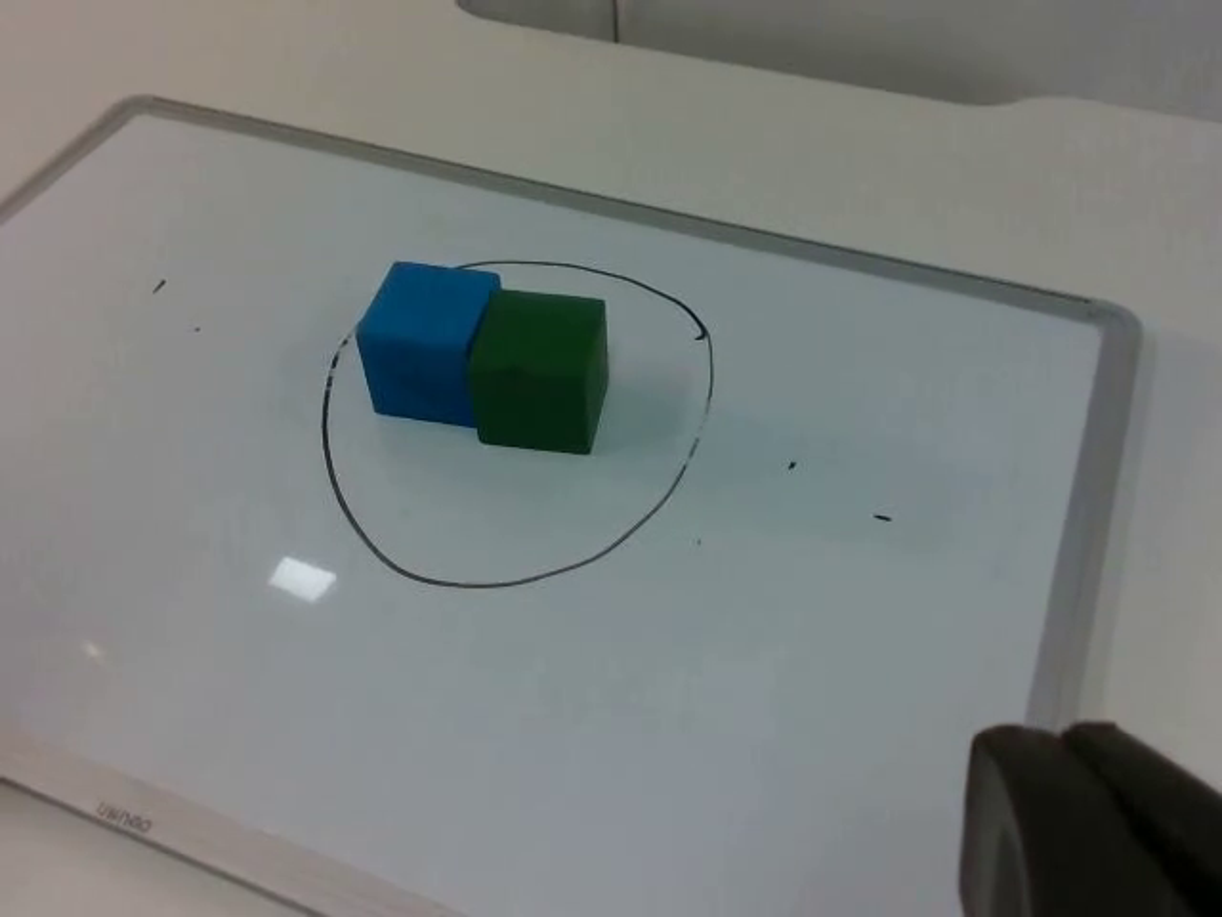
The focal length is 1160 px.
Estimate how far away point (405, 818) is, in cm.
39.8
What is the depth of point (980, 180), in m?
0.65
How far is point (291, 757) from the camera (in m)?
0.41
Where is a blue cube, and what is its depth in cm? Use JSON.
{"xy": [417, 329], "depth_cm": 48.7}
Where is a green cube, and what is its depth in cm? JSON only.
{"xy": [537, 367], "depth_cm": 47.0}
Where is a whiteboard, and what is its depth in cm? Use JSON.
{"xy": [837, 501], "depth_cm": 48.7}
